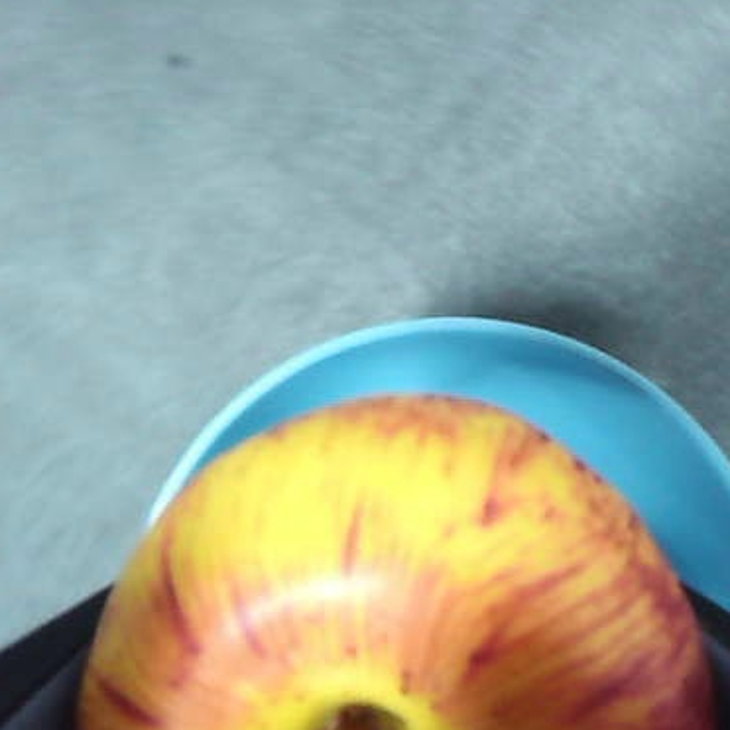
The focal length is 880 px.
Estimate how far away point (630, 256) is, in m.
0.217
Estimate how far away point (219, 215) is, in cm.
22.3
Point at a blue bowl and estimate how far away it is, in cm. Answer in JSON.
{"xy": [591, 402], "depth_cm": 17.8}
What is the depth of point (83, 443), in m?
0.225
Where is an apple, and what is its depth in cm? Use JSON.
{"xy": [398, 610], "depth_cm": 8.3}
